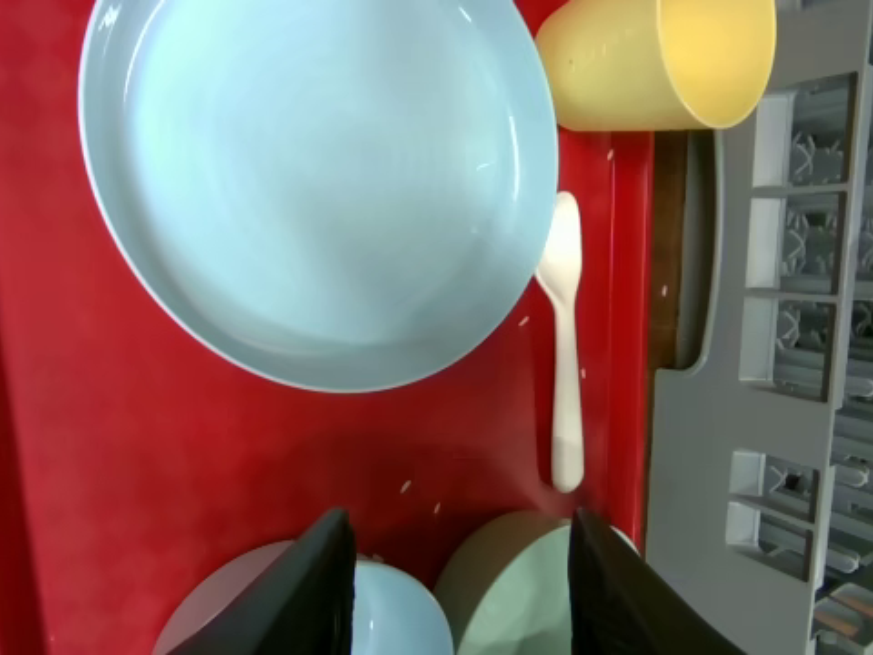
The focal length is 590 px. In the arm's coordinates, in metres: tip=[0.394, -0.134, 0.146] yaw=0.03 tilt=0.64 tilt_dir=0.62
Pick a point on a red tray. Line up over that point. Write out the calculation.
Red tray: pixel (144, 463)
Going straight down, the gripper lands at: (248, 374)
Offset right in the image ≈ -0.037 m
Offset up in the image ≈ -0.029 m
Image right, in the arm's axes = (cos(yaw), sin(yaw)) = (cos(0.03), sin(0.03)) = (1.000, 0.030)
Image up, in the arm's axes = (-sin(yaw), cos(yaw)) = (-0.030, 1.000)
Move = offset right × image right + offset up × image up = -0.037 × (1.000, 0.030) + (-0.029) × (-0.030, 1.000) = (-0.036, -0.030) m
Goal = tip + move = (0.394, -0.134) + (-0.036, -0.030) = (0.358, -0.164) m
Length of the move = √((-0.036)² + (-0.030)²) = 0.047 m
Lined up already (within 0.02 m)? 0.047 ≥ 0.02, so no
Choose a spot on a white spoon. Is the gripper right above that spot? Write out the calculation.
White spoon: pixel (561, 266)
Going straight down, the gripper lands at: (248, 374)
Offset right in the image ≈ 0.147 m
Offset up in the image ≈ 0.042 m
Image right, in the arm's axes = (cos(yaw), sin(yaw)) = (cos(0.03), sin(0.03)) = (1.000, 0.030)
Image up, in the arm's axes = (-sin(yaw), cos(yaw)) = (-0.030, 1.000)
Move = offset right × image right + offset up × image up = 0.147 × (1.000, 0.030) + 0.042 × (-0.030, 1.000) = (0.146, 0.046) m
Goal = tip + move = (0.394, -0.134) + (0.146, 0.046) = (0.540, -0.088) m
Length of the move = √(0.146² + 0.046²) = 0.153 m
Lined up (within 0.02 m)? 0.153 ≥ 0.02, so no
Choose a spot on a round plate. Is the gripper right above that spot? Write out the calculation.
Round plate: pixel (322, 139)
Going straight down, the gripper lands at: (248, 374)
Offset right in the image ≈ 0.030 m
Offset up in the image ≈ 0.090 m
Image right, in the arm's axes = (cos(yaw), sin(yaw)) = (cos(0.03), sin(0.03)) = (1.000, 0.030)
Image up, in the arm's axes = (-sin(yaw), cos(yaw)) = (-0.030, 1.000)
Move = offset right × image right + offset up × image up = 0.030 × (1.000, 0.030) + 0.090 × (-0.030, 1.000) = (0.027, 0.091) m
Goal = tip + move = (0.394, -0.134) + (0.027, 0.091) = (0.421, -0.043) m
Length of the move = √(0.027² + 0.091²) = 0.095 m
Lined up (within 0.02 m)? 0.095 ≥ 0.02, so no
